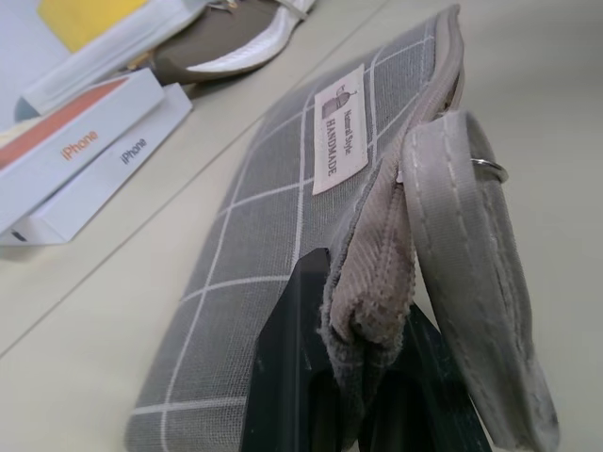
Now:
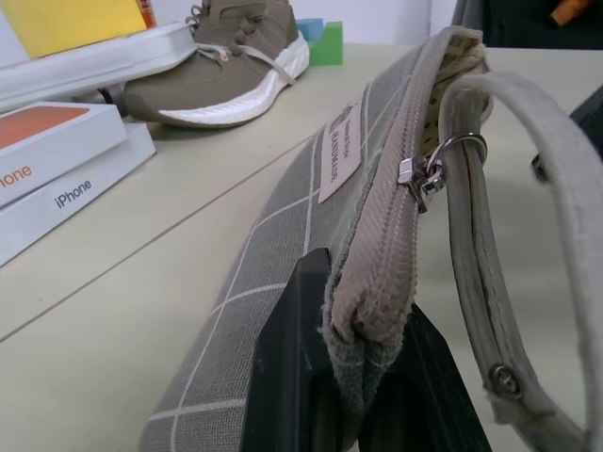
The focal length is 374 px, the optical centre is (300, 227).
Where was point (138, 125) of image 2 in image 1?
[172, 85]
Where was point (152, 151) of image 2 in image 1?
[189, 106]
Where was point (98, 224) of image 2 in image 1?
[158, 170]
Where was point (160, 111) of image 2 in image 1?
[188, 68]
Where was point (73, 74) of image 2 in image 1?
[109, 53]
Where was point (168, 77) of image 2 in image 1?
[187, 35]
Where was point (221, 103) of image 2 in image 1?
[240, 47]
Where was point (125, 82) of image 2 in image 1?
[153, 49]
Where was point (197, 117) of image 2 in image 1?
[221, 66]
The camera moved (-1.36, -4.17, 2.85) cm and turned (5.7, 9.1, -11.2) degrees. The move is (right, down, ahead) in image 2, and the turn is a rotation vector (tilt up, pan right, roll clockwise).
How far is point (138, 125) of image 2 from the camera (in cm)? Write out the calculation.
Match in image 1: (172, 85)
Lens distortion: small
Corrected for the turn = (172, 85) rotated by (-5.7, -9.1, 11.2) degrees = (136, 90)
Shift in y = 90 - 125 = -35 px
Pixels from centre = 90 - 227 = -137 px
Depth = (focal length * move down - pixels from centre * move ahead) / shift = (374 * (-4.17) - (-137) * 2.85) / (-35) = (-1559.58 - (-390.45)) / (-35) = -1169.13 / (-35) = 33.4 cm
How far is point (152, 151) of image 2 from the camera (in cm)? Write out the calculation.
Match in image 1: (189, 106)
Lens distortion: small
Corrected for the turn = (189, 106) rotated by (-5.7, -9.1, 11.2) degrees = (149, 115)
Shift in y = 115 - 151 = -36 px
Pixels from centre = 115 - 227 = -112 px
Depth = (focal length * move down - pixels from centre * move ahead) / shift = (374 * (-4.17) - (-112) * 2.85) / (-36) = (-1559.58 - (-319.2)) / (-36) = -1240.38 / (-36) = 34.5 cm
